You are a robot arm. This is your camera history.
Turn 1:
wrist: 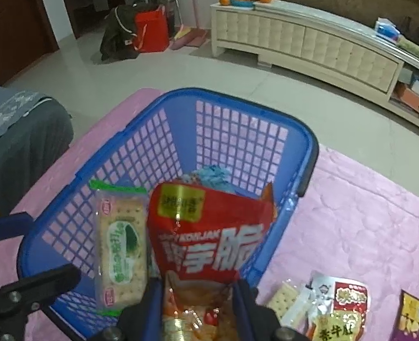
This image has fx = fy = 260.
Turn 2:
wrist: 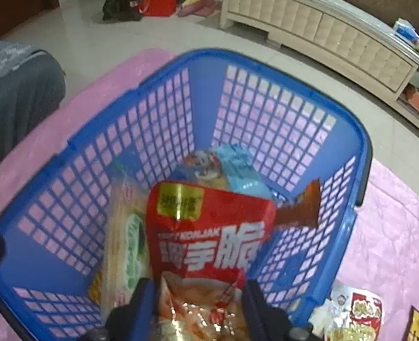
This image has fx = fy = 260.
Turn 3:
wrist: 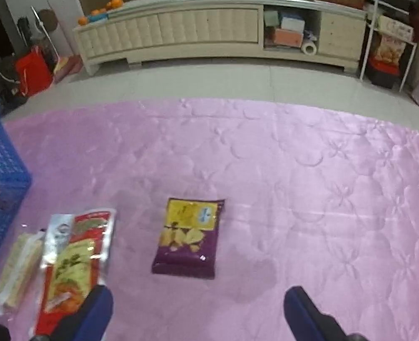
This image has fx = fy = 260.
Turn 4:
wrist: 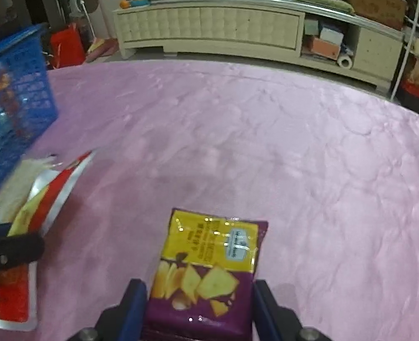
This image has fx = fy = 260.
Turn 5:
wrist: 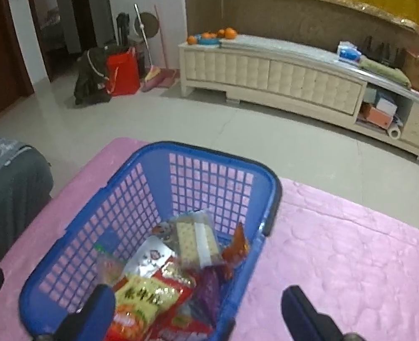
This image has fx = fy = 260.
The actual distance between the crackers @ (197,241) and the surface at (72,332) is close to 20.7 cm.
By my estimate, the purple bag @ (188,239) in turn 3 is 21.3 cm from the camera.
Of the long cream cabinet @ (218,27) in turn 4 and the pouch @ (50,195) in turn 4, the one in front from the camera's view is the pouch.
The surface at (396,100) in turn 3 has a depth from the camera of 112.7 cm.
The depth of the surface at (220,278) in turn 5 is 25.6 cm.
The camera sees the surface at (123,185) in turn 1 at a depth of 26.0 cm.
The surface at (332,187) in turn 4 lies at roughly 20.0 cm from the camera.
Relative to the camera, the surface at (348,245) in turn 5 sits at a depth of 33.7 cm.
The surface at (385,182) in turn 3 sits 24.6 cm from the camera.
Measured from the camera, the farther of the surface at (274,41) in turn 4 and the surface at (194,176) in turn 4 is the surface at (274,41) in turn 4.
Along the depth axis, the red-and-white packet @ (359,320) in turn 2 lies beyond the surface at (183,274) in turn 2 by 9.9 cm.
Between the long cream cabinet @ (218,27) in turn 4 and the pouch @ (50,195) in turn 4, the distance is 141.9 cm.
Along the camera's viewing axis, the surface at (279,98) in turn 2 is 22.0 cm out.
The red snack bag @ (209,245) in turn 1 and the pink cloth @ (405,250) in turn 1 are 33.5 cm apart.
